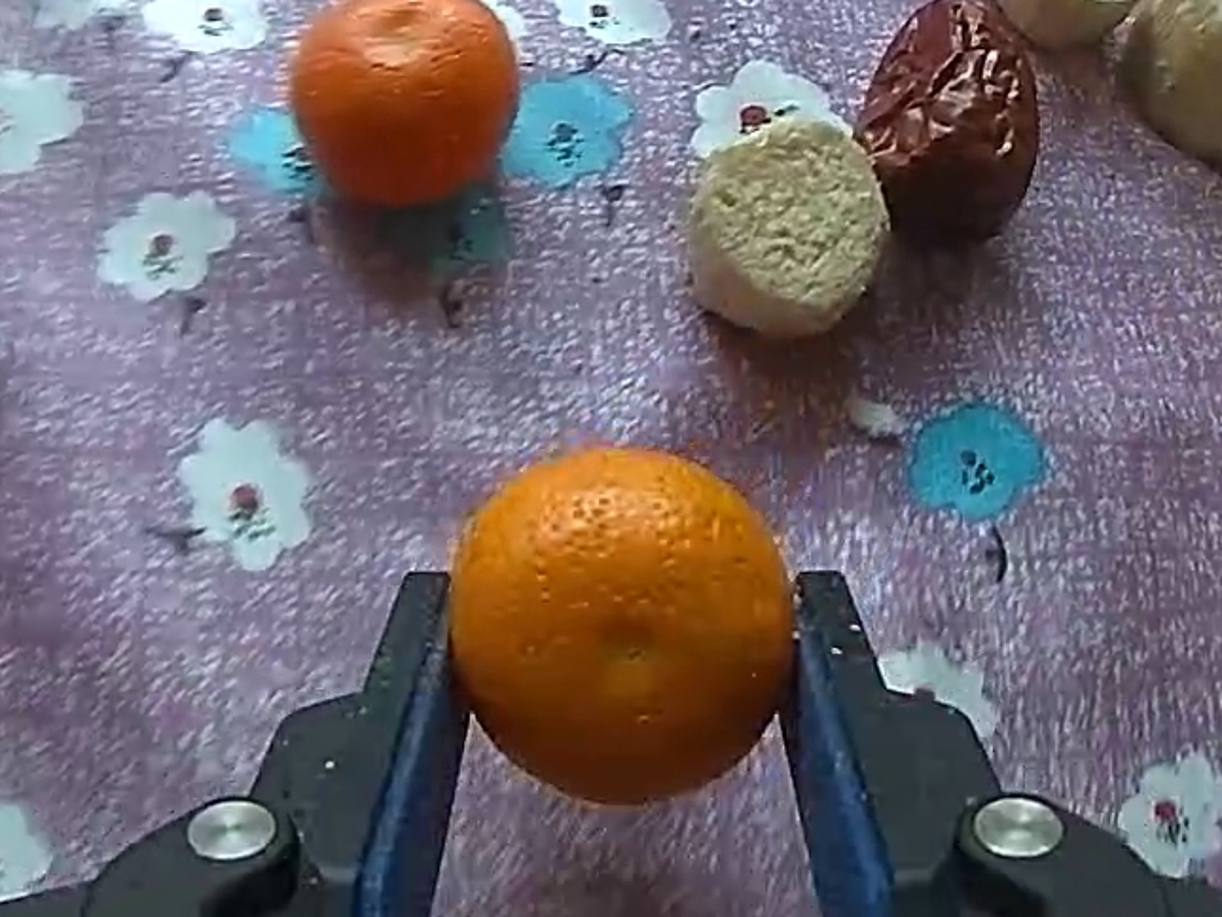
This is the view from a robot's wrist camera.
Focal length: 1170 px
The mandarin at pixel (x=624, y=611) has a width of 3.2 cm.
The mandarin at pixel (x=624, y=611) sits 10.2 cm from the camera.
